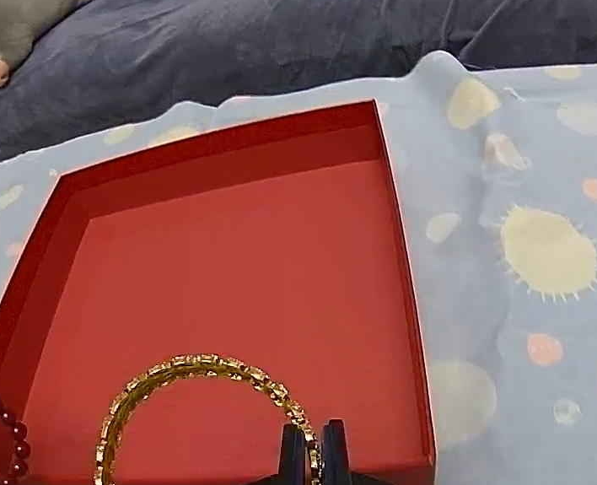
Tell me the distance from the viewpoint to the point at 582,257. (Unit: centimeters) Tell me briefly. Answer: Along the camera's viewing axis, the point at 582,257 is 26.4 centimeters out.
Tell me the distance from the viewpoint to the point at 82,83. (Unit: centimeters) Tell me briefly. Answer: Along the camera's viewing axis, the point at 82,83 is 92.5 centimeters out.
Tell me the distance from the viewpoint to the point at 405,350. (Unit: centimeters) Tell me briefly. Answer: Along the camera's viewing axis, the point at 405,350 is 25.2 centimeters out.
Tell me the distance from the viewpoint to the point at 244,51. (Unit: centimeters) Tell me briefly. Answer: Along the camera's viewing axis, the point at 244,51 is 85.2 centimeters out.
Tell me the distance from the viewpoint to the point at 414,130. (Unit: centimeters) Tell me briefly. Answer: Along the camera's viewing axis, the point at 414,130 is 38.3 centimeters out.
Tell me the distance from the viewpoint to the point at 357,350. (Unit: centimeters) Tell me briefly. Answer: Along the camera's viewing axis, the point at 357,350 is 25.9 centimeters out.
